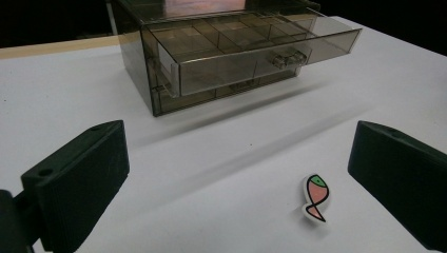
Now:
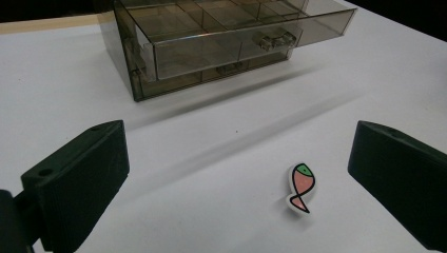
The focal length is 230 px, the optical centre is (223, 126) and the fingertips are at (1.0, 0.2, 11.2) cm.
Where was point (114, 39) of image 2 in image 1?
[136, 59]
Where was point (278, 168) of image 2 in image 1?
[293, 179]
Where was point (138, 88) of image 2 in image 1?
[157, 103]
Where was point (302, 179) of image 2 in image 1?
[316, 190]
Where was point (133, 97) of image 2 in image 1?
[152, 112]
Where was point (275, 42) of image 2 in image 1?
[287, 61]
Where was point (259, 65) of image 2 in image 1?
[269, 82]
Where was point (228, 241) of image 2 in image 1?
[246, 249]
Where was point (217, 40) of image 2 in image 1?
[233, 59]
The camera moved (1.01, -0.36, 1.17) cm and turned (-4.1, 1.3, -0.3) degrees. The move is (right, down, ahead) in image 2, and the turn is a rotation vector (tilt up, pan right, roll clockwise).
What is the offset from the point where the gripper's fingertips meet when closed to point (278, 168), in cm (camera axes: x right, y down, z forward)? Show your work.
In image 1: (293, 179)
Lens distortion: small
Without the rotation = (293, 179) rotated by (4.1, -1.3, 0.3) degrees = (286, 162)
Shift in x = 286 - 278 = 8 px, too small to triangulate
Depth ~ 20.8 cm
Right of the camera = (x - centre x) * depth / focal length = (278 - 223) * 20.8 / 230 = 5.0 cm
Down from the camera = (y - centre y) * depth / focal length = (168 - 126) * 20.8 / 230 = 3.8 cm
Offset = (right, down, depth) - fingertips = (5.0, 3.8, 20.8) - (1.0, 0.2, 11.2) = (4.0, 3.6, 9.6) cm
Between the fingers? no
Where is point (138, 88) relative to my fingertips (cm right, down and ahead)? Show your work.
In image 1: (157, 103)
Lens distortion: small
Without the rotation = (157, 103) rotated by (4.1, -1.3, 0.3) degrees = (151, 86)
Shift in x = 151 - 138 = 13 px
Pixels from centre = 151 - 223 = -72 px
Depth = (focal length * move right - pixels from centre * move ahead) / shift = (230 * 1.01 - (-72) * 1.17) / 13 = (232.3 - (-84.24)) / 13 = 316.54 / 13 = 24.3 cm
Right of the camera = (x - centre x) * depth / focal length = (138 - 223) * 24.3 / 230 = -9.0 cm
Down from the camera = (y - centre y) * depth / focal length = (88 - 126) * 24.3 / 230 = -4.0 cm
Offset = (right, down, depth) - fingertips = (-9.0, -4.0, 24.3) - (1.0, 0.2, 11.2) = (-10.0, -4.2, 13.1) cm
Between the fingers? no
